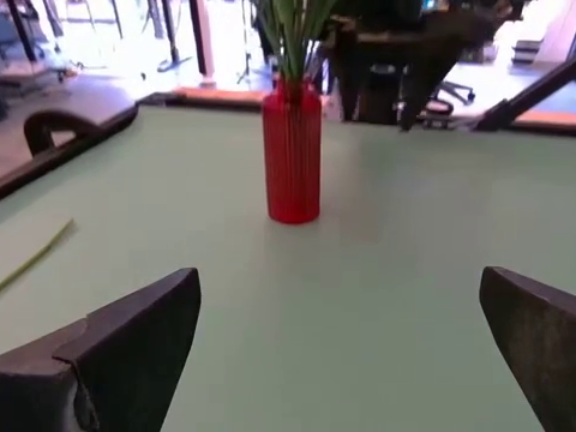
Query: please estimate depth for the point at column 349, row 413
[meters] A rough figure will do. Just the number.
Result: 0.21
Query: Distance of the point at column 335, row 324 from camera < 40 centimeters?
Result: Yes
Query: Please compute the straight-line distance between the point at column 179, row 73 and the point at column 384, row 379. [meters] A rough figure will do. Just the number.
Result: 3.97
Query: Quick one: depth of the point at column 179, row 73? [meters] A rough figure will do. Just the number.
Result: 3.76
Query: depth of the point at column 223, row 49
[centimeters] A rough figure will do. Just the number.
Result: 364
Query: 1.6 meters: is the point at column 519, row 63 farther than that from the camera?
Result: Yes
